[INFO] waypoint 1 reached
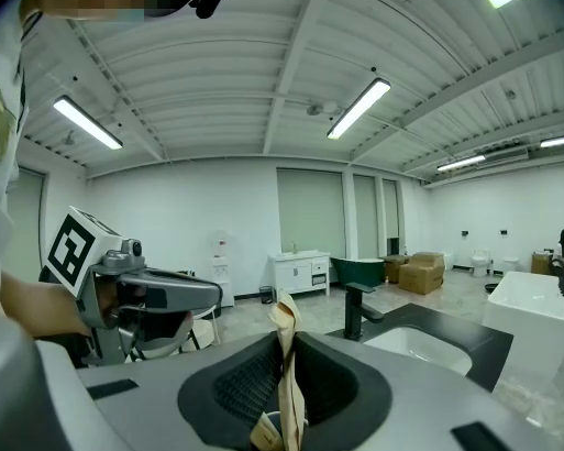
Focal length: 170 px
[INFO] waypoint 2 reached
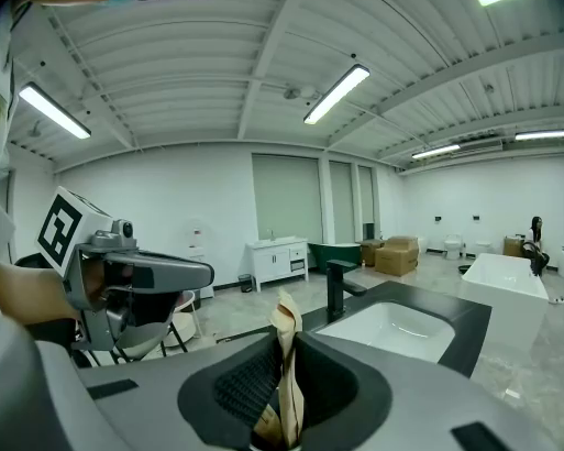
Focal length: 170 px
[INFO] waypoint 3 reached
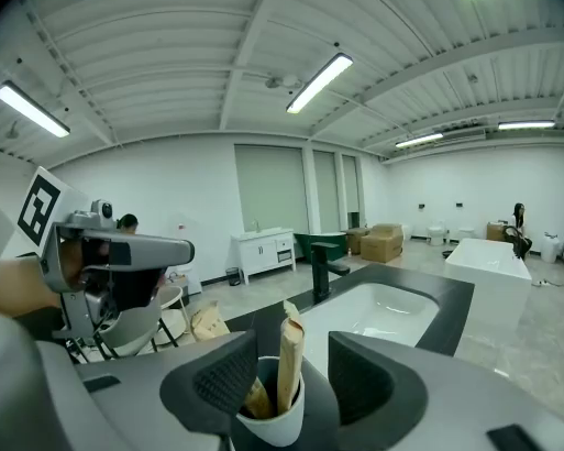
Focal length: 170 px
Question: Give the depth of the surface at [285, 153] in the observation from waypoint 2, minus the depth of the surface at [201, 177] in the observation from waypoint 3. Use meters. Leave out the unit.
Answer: 0.64

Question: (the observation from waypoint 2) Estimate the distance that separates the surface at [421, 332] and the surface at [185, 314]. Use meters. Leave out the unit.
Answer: 2.21

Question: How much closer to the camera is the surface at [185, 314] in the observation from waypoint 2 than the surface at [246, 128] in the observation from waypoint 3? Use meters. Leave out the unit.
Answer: 1.51

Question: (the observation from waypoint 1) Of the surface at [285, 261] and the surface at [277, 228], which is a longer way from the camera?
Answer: surface at [277, 228]

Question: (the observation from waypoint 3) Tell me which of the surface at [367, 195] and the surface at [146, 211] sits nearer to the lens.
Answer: surface at [146, 211]

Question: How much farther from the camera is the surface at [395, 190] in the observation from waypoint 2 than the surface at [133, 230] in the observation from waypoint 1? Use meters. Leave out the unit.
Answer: 2.24

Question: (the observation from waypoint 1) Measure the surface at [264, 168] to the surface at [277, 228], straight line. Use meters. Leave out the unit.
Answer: 1.31

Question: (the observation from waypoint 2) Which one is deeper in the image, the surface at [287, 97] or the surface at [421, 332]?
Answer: surface at [287, 97]

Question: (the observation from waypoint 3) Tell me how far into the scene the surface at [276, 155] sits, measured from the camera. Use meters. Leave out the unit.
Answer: 3.78

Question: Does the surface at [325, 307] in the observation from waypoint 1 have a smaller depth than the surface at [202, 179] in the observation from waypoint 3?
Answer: yes

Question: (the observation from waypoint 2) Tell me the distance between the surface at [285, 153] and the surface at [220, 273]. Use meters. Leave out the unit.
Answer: 2.94

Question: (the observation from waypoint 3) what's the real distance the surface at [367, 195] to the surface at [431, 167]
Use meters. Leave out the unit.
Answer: 2.24

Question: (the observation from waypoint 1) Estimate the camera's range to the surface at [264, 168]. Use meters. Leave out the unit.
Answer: 3.53

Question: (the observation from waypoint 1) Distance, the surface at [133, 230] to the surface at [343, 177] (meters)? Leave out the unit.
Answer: 4.92

